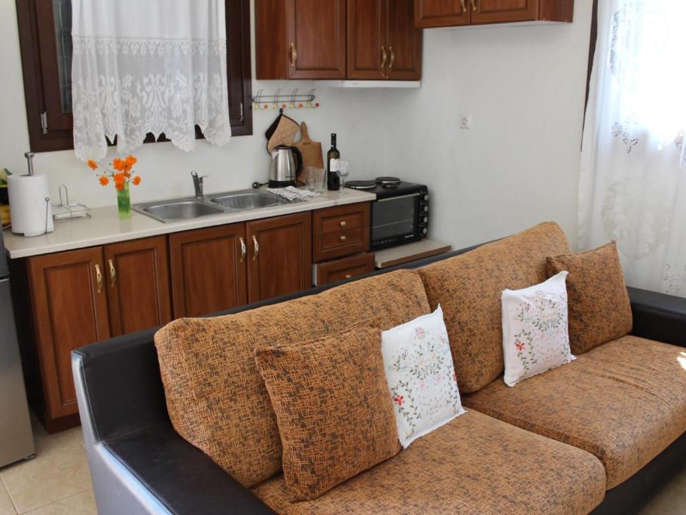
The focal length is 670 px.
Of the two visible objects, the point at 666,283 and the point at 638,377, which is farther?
the point at 666,283

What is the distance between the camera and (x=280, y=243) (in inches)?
140

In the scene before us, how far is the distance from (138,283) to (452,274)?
58.4 inches

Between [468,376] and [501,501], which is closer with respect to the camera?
[501,501]

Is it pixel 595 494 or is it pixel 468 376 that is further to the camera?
pixel 468 376

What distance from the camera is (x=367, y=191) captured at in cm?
403

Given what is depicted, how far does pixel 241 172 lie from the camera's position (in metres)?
3.96

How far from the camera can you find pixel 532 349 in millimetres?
2541

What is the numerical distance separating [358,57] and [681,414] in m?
2.53

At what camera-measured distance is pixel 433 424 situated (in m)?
2.14

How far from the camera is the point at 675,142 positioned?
315 centimetres

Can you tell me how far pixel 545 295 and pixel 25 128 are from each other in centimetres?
244

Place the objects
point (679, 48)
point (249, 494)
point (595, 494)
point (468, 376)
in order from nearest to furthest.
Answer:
point (249, 494), point (595, 494), point (468, 376), point (679, 48)

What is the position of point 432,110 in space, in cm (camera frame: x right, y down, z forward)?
(56, -92, 424)

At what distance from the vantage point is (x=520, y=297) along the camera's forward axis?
2.55m

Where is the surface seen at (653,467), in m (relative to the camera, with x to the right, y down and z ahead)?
(1.09, 0.74, 2.38)

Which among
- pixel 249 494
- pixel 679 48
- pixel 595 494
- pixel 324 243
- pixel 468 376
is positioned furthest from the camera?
pixel 324 243

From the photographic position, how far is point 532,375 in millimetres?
2571

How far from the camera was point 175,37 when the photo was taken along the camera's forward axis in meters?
3.42

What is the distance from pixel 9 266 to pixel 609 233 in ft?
9.48

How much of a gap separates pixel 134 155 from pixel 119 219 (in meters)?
0.44

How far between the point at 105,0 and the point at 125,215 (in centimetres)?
101

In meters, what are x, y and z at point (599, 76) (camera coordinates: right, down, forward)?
(1.26, -0.89, 3.34)
